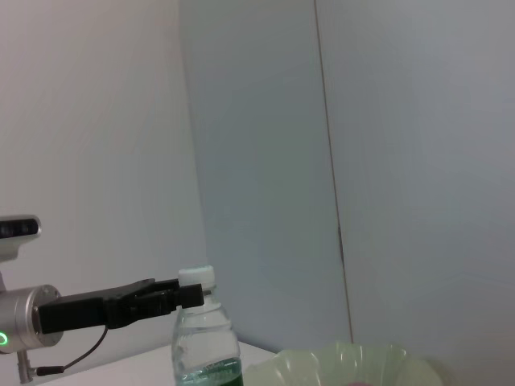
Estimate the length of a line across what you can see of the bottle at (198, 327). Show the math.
Actual span: about 5.3 cm
Edge pixels: (173, 330), (231, 325)
Span in pixels = sqrt((231 - 173)^2 + (330 - 325)^2) = 58 px
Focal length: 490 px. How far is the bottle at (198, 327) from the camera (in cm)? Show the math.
Distance from the camera = focal length * actual span / span in pixels = 490 * 5.3 / 58 = 44.8 cm
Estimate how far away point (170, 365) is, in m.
0.805
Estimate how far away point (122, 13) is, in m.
0.908
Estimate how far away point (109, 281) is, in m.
0.863
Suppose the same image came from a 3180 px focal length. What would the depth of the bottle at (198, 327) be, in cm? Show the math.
Distance from the camera = focal length * actual span / span in pixels = 3180 * 5.3 / 58 = 290.6 cm
